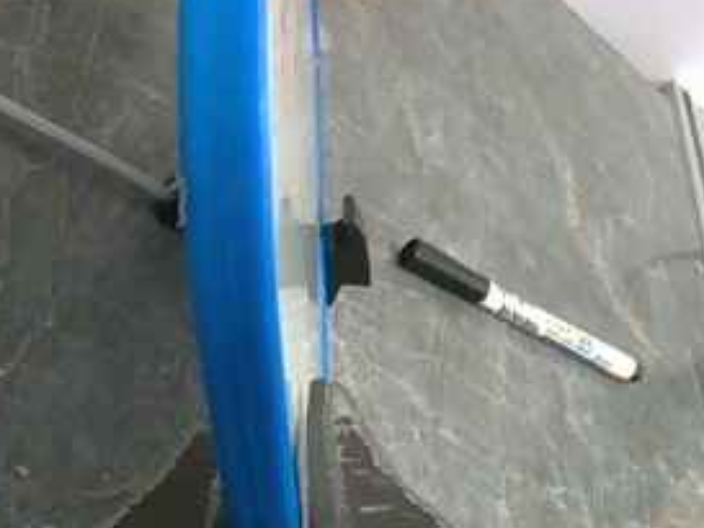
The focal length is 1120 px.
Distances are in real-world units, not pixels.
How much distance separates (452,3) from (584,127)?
108mm

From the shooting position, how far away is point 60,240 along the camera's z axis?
0.306m

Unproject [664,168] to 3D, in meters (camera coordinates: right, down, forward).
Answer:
(0.198, -0.061, 0.724)

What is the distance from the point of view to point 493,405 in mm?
413

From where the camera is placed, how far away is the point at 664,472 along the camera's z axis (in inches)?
18.68

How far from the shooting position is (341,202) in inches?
16.63

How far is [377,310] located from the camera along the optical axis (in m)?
0.396

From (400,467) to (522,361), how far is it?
4.40 inches

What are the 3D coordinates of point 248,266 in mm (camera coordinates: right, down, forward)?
(-7, 0, 79)

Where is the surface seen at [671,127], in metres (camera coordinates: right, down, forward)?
(0.221, -0.095, 0.789)

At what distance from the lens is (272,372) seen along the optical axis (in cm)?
8.2

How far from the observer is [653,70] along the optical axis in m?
0.872

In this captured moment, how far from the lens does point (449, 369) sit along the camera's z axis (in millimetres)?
408

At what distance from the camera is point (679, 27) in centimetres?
84.9
